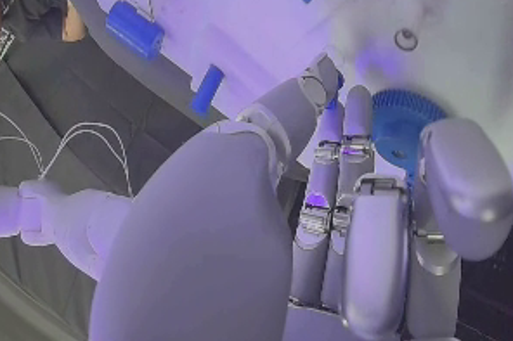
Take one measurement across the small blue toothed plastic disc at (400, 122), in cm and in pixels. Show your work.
Actual span ~ 3.7 cm
Edges: (383, 158), (415, 94)
Span in pixels = sqrt((415 - 383)**2 + (158 - 94)**2) = 72 px
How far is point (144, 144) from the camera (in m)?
1.152
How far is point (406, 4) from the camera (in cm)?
7.5
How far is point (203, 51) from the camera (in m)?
0.209
